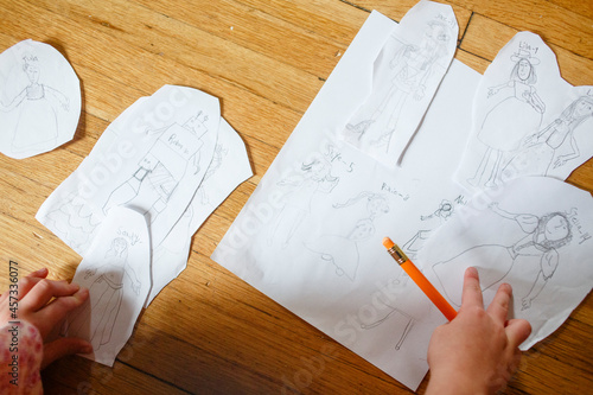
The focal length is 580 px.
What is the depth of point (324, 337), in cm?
52.2
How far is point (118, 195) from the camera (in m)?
0.54
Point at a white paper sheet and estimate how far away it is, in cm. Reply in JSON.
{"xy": [355, 215], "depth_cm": 52.7}
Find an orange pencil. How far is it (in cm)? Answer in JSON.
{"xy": [420, 279], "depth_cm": 50.0}
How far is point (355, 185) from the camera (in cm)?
53.0
